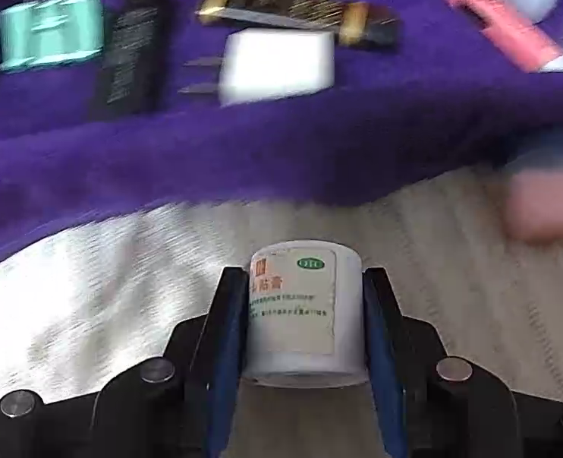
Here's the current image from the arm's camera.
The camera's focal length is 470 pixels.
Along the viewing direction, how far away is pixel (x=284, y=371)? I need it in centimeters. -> 10.0 cm.
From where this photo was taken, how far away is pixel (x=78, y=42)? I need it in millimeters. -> 158 mm.
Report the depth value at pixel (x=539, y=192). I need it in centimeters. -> 12.7 cm.
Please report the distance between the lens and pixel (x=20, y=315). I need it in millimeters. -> 125 mm.
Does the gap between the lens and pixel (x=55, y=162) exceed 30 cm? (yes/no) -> No.
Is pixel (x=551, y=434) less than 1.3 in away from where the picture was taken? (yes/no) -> No.
